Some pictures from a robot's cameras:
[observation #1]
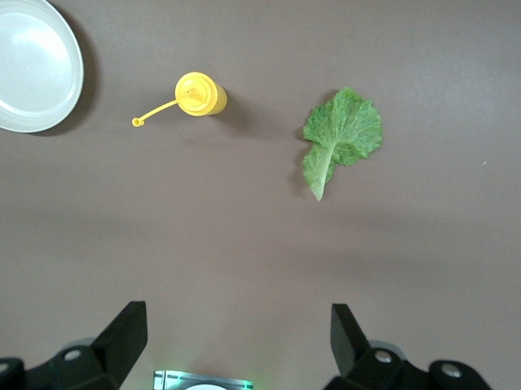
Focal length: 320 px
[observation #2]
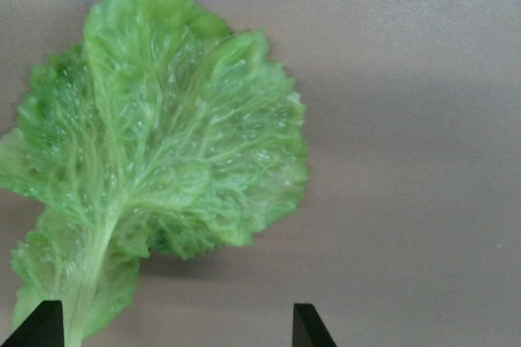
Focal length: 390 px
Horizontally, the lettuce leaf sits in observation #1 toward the right.
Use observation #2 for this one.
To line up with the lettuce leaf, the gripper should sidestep left.
